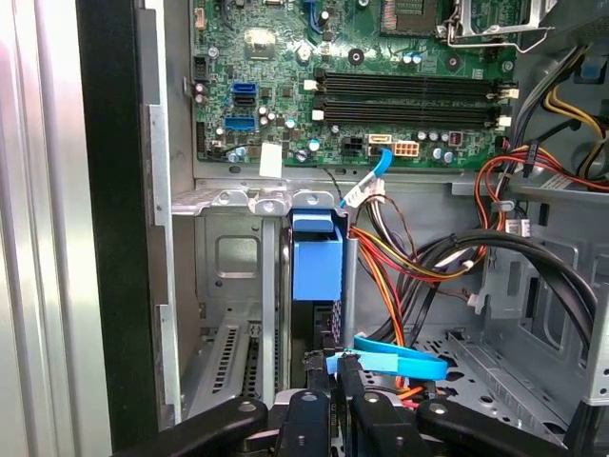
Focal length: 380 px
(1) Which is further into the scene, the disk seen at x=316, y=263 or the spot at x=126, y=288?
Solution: The disk seen at x=316, y=263.
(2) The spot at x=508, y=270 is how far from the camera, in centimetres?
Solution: About 28.0 cm.
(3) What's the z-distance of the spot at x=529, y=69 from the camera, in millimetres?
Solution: About 307 mm.
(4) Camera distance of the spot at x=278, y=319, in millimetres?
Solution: About 176 mm.
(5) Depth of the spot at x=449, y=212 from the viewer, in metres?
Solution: About 0.327 m.
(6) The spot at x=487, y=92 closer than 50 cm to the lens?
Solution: Yes.
